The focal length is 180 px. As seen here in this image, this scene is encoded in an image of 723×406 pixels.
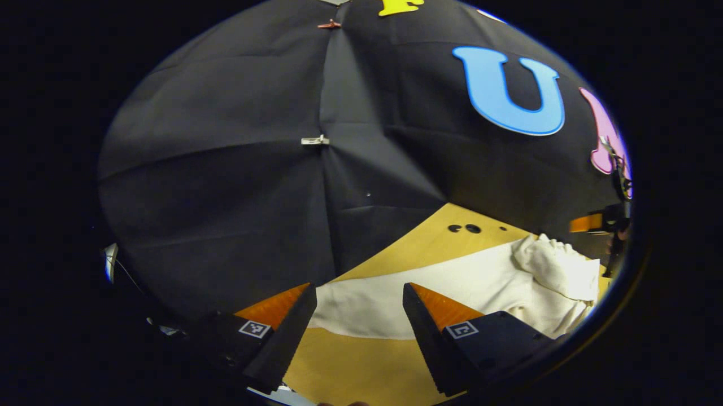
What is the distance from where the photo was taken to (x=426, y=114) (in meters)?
0.479

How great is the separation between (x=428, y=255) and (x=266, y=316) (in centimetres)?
38.0

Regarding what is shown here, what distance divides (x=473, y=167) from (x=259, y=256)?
82.3cm

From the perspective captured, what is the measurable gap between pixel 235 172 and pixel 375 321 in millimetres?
577

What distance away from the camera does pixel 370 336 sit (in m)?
0.204

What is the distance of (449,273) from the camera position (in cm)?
32.3

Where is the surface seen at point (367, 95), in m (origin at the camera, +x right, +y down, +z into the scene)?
(0.024, -0.479, 0.559)

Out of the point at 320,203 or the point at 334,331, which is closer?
the point at 334,331

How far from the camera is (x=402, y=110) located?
1.729ft

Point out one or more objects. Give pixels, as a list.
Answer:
- tabletop [361, 367]

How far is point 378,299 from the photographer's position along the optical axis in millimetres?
269

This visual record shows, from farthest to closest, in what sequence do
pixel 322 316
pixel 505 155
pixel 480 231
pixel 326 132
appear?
pixel 326 132, pixel 480 231, pixel 505 155, pixel 322 316

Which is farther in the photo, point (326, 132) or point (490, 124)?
point (326, 132)

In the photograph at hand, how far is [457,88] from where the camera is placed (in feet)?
1.163

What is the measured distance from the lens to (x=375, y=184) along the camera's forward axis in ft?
2.259

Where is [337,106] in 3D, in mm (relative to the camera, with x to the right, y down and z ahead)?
(-88, -430, 575)

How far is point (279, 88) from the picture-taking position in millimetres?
447

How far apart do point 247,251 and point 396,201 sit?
0.612 meters
